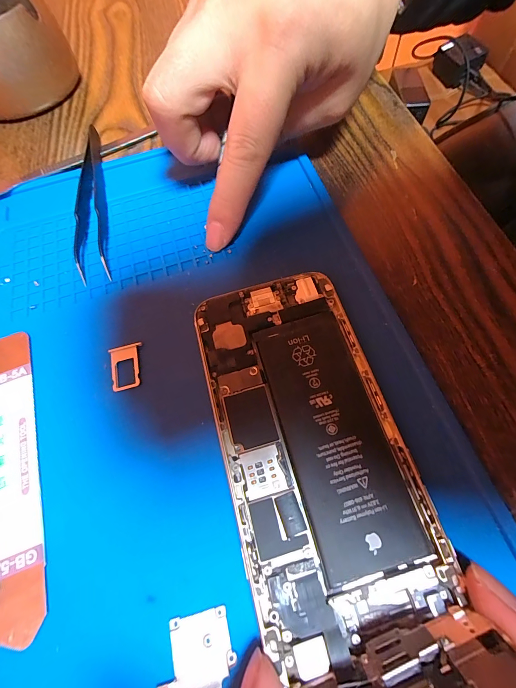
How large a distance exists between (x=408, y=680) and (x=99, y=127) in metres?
0.311

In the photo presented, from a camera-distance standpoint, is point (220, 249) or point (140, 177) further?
point (140, 177)

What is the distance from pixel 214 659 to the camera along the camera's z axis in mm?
101

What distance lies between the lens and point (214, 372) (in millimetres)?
133

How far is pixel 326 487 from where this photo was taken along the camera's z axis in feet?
0.370

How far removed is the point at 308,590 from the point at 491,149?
57.0cm

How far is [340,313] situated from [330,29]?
116mm

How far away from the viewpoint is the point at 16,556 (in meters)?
0.116

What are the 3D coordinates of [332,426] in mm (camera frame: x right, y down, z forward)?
(29, 32, 121)

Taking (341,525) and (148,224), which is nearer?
(341,525)

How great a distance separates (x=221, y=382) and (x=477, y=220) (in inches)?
6.24

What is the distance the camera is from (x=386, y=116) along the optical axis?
0.199 m

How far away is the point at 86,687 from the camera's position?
101 mm

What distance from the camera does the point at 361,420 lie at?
0.399 feet

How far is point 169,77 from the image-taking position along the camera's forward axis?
127mm

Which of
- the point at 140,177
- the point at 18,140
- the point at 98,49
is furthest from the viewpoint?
the point at 98,49

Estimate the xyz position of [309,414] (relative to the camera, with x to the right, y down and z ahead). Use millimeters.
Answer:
(20, 27, 123)

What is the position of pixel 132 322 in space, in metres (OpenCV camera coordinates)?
(-0.060, -0.011, 0.151)

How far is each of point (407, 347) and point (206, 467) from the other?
9.7 cm

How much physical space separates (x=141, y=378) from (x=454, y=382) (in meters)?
0.134

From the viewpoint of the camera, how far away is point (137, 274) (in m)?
0.163

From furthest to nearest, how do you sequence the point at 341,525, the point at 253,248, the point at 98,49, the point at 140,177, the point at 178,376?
1. the point at 98,49
2. the point at 140,177
3. the point at 253,248
4. the point at 178,376
5. the point at 341,525

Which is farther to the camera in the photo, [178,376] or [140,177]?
[140,177]
